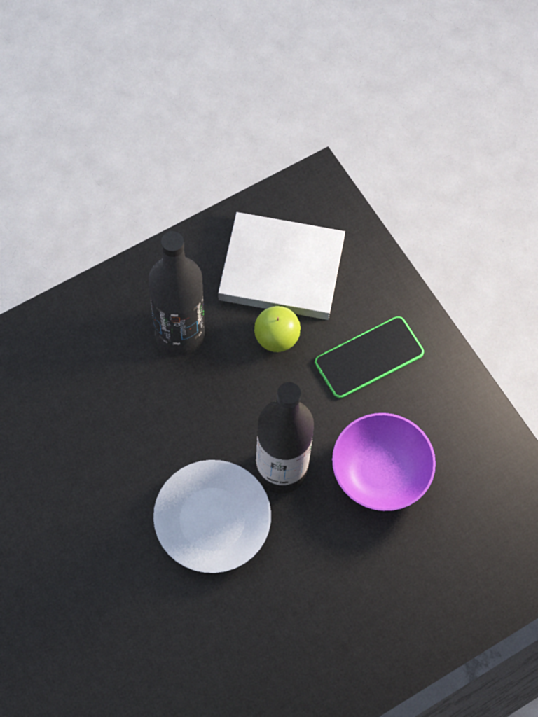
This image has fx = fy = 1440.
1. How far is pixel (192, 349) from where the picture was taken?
About 2.19 metres
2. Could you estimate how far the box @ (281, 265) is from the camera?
About 2.23 metres
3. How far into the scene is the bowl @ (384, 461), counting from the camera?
About 2.13 metres
